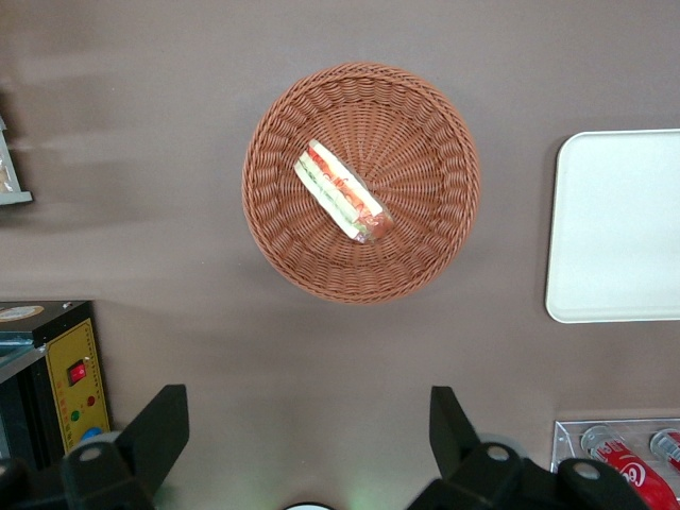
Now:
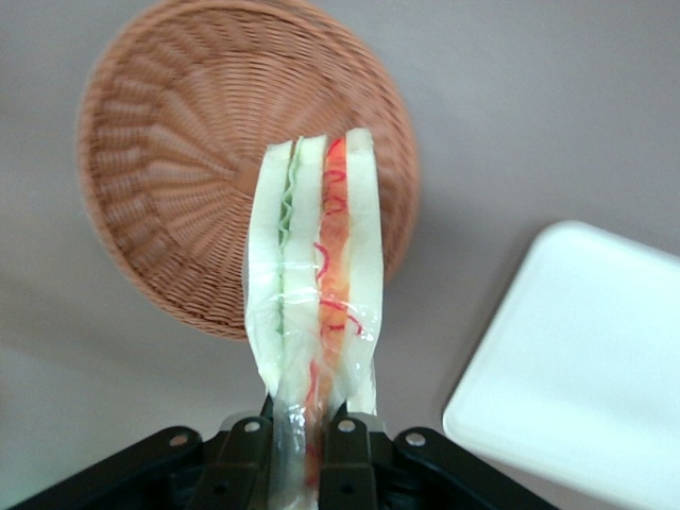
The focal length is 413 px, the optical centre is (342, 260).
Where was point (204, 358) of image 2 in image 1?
[357, 334]
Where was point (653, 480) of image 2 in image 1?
out of view
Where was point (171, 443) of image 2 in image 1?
on the gripper
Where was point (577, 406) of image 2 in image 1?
[638, 261]
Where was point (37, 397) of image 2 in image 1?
[238, 418]
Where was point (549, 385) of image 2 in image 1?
[611, 253]
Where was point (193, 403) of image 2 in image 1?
[358, 374]
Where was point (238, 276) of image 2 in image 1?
[368, 258]
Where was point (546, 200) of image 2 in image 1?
[556, 126]
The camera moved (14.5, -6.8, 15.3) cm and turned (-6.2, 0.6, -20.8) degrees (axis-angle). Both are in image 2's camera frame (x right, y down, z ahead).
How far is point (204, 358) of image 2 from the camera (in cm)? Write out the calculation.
Match in image 1: (357, 334)
Lens distortion: small
Without the rotation = (357, 334) rotated by (6.2, -0.6, 20.8) degrees = (334, 289)
Parallax in x = 334 - 204 = 130 px
Pixels from centre = 334 - 342 = -8 px
Depth = (focal length × move right - pixels from centre × move ahead) / parallax = (413 × 14.5 - (-8) × 15.3) / 130 = (5988.5 - (-122.4)) / 130 = 6110.9 / 130 = 47.0 cm
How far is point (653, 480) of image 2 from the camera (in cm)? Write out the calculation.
Match in image 1: out of view, so can't triangulate
Estimated depth ≈ 45.8 cm
